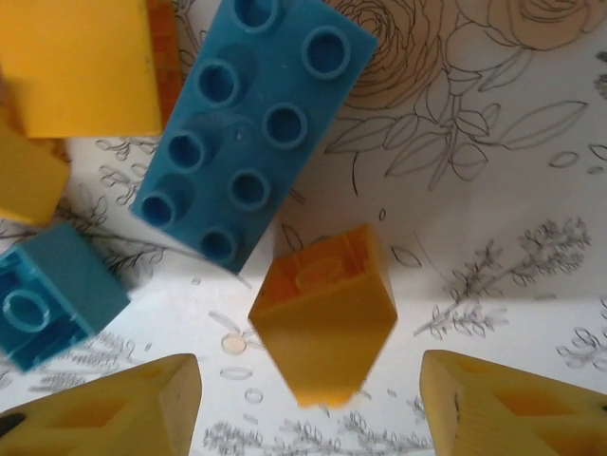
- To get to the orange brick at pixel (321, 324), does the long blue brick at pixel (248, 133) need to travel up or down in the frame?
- Down
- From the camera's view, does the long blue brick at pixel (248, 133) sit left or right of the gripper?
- Left
